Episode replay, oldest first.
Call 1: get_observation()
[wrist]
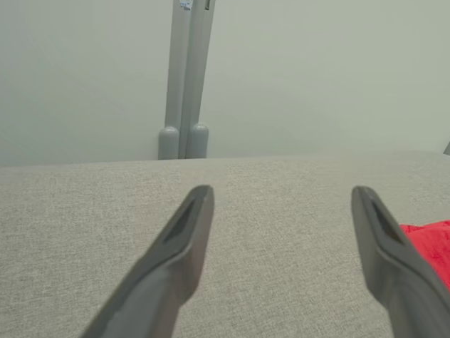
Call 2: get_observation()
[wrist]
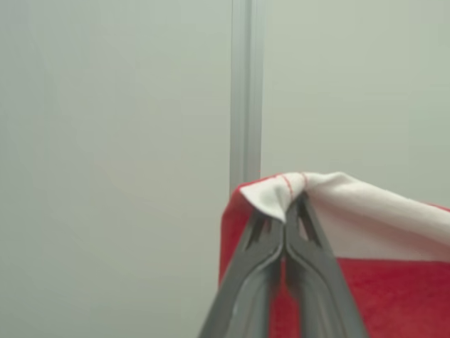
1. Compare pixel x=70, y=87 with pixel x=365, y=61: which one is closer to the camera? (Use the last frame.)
Pixel x=70, y=87
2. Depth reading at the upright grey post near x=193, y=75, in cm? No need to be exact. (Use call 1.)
Around 63 cm
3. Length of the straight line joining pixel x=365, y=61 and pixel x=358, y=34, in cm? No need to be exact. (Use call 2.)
Around 6 cm
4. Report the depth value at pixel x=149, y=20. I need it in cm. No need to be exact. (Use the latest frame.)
Around 59 cm
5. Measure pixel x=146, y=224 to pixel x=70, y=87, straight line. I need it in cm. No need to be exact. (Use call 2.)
Around 25 cm
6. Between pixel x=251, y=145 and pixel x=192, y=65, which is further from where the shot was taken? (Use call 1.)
Pixel x=251, y=145
